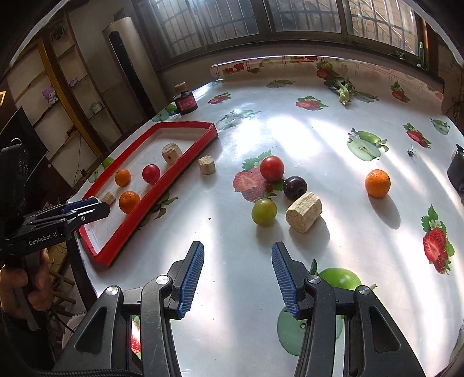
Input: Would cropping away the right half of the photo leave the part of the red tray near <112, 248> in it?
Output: yes
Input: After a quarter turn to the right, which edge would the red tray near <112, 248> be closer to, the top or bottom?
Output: top
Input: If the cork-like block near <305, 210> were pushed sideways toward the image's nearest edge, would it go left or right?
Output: right
